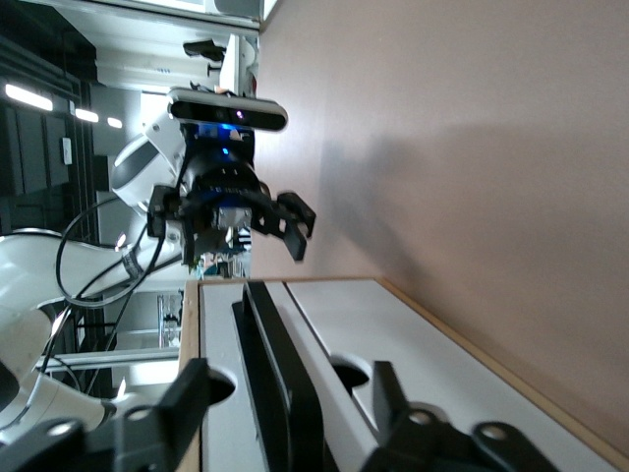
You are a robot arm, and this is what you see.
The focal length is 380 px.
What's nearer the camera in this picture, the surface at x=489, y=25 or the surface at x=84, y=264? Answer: The surface at x=489, y=25 is closer to the camera.
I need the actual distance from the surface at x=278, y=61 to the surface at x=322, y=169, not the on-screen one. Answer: Around 484 millimetres.
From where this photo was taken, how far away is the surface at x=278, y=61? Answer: Approximately 951 millimetres.
